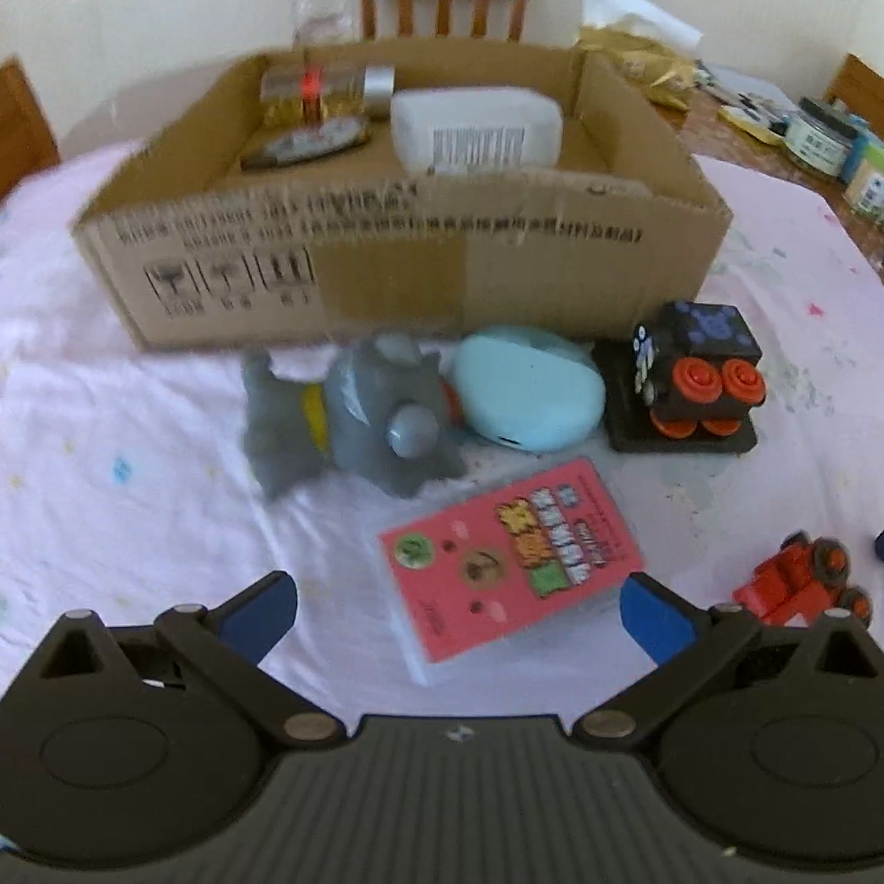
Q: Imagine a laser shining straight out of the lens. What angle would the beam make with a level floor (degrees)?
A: 60
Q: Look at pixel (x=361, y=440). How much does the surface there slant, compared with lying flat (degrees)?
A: 60
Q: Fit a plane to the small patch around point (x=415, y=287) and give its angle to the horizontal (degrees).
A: 89
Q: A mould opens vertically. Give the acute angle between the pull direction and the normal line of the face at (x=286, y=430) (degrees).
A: 24
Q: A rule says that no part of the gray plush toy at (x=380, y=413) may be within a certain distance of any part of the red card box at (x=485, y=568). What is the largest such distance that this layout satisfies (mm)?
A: 11
